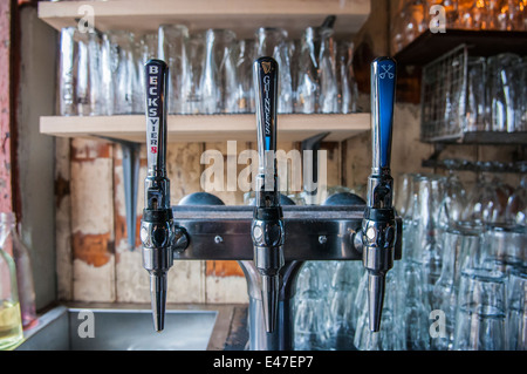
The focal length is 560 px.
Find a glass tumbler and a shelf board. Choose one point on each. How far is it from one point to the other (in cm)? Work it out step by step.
Glass tumbler: pixel (176, 65), depth ~ 99.1 cm
Shelf board: pixel (209, 127), depth ~ 92.9 cm
Gap in the image plane ~ 13.2 cm
Depth gap = 99.1 - 92.9 = 6.2 cm
Distance = sqrt(gap in the image plane**2 + depth gap**2) = sqrt(13.2**2 + 6.2**2) = 14.6 cm
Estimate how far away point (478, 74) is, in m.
1.071
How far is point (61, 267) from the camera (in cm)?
121.0
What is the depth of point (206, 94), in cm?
98.6
